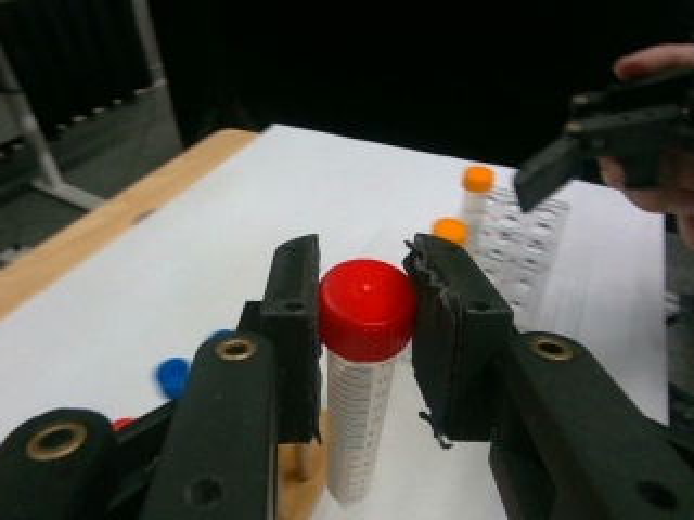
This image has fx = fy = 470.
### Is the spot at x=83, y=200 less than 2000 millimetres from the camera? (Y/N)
Y

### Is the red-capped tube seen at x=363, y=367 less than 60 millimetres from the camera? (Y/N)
N

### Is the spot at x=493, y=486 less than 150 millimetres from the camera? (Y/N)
N

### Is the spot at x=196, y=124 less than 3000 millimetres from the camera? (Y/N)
Y

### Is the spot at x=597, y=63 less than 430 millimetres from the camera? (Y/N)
N

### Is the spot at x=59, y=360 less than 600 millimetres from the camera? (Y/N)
Y

